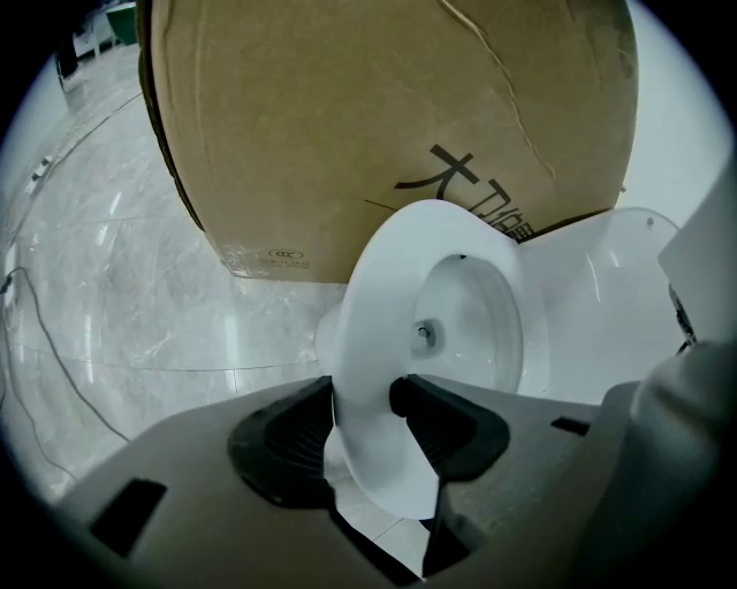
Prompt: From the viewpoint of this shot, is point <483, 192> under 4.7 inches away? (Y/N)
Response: N.

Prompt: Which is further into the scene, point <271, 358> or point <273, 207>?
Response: Point <271, 358>.

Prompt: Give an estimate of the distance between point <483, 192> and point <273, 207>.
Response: 10.2 inches.

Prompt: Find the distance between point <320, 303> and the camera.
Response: 19.1 inches.

